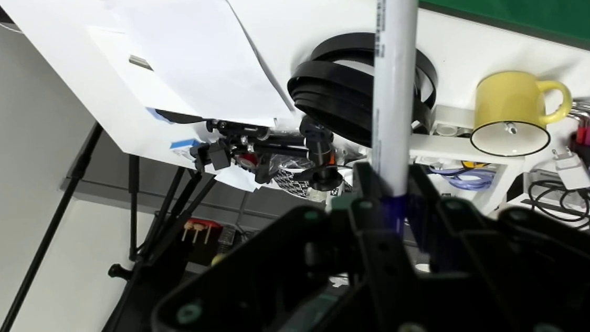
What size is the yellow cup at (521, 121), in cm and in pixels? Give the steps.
Real size ≈ 11.1 cm
Opposite edges: (517, 155), (527, 73)
Size in the image = sqrt((527 - 517)^2 + (155 - 73)^2) = 83 px
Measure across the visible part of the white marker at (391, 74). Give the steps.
Real size ≈ 1.4 cm
Opposite edges: (374, 74), (414, 75)
Size in the image = sqrt((414 - 374)^2 + (75 - 74)^2) = 40 px
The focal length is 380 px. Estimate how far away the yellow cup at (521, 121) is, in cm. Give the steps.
Distance from the camera = focal length * real size / size in the image = 380 * 11.1 / 83 = 50.8 cm
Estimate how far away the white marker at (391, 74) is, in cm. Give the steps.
Distance from the camera = focal length * real size / size in the image = 380 * 1.4 / 40 = 13.3 cm
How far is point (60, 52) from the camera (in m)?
0.717
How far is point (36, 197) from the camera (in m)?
1.521
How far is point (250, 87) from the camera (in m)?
0.669
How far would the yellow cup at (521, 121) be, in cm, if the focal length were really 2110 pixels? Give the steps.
Distance from the camera = focal length * real size / size in the image = 2110 * 11.1 / 83 = 282.2 cm
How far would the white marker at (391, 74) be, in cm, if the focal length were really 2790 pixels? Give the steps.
Distance from the camera = focal length * real size / size in the image = 2790 * 1.4 / 40 = 97.6 cm
